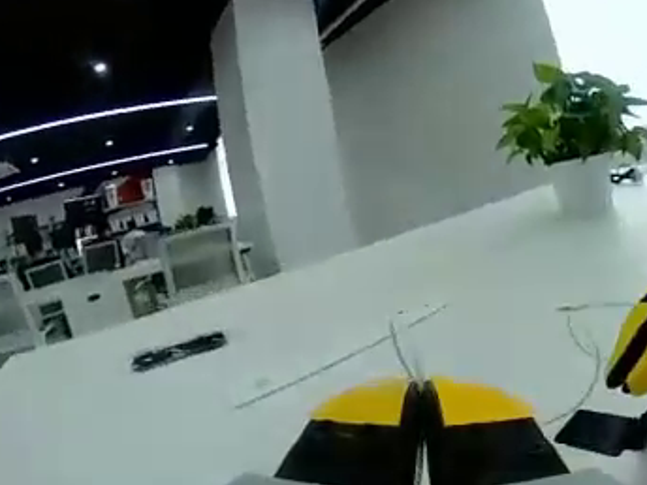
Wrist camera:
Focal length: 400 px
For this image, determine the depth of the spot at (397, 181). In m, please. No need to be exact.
Approximately 3.25 m.
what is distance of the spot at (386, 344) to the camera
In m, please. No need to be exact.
Approximately 0.41 m.
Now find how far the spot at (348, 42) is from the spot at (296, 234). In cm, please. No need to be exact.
Approximately 197 cm.
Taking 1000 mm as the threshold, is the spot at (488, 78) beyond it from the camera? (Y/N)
Y.
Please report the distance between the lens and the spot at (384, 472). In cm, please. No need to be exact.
Approximately 7 cm.
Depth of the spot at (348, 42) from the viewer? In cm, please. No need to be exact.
Approximately 336 cm.
